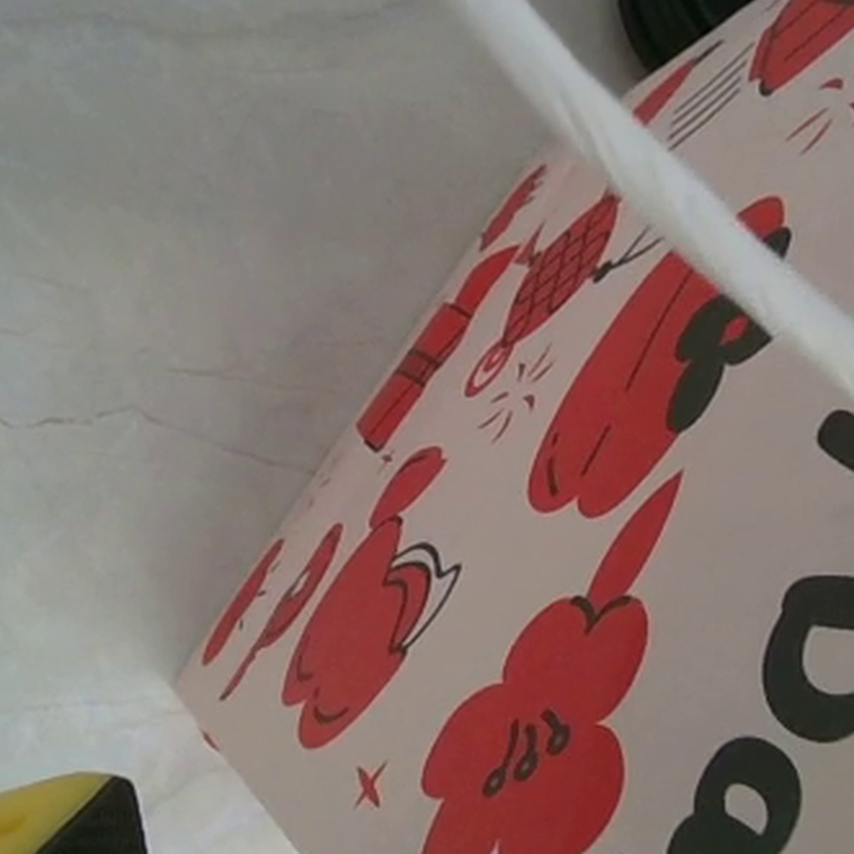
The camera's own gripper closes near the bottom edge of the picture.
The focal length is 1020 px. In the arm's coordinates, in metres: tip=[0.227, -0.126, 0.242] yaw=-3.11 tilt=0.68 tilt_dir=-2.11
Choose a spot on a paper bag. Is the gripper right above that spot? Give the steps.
Paper bag: pixel (494, 682)
Spot straight below the gripper: (149, 639)
Gap right in the picture ≈ 0.012 m
Gap up in the picture ≈ 0.010 m (as if seen from straight overhead; perspective puts the point's pixel below the landing spot)
Picture right, in the arm's axes = (cos(yaw), sin(yaw)) = (cos(-3.11), sin(-3.11)) = (-1.000, -0.032)
Picture up, in the arm's axes = (-sin(yaw), cos(yaw)) = (0.032, -1.000)
Move = gap right · picture right + gap up · picture up = 0.012 · (-1.000, -0.032) + 0.010 · (0.032, -1.000) = (-0.012, -0.010) m
New position = tip + move = (0.227, -0.126) + (-0.012, -0.010) = (0.215, -0.136) m
Distance to move = √((-0.012)² + (-0.010)²) = 0.016 m
Lined up (within 0.02 m)? 0.016 < 0.02, so yes
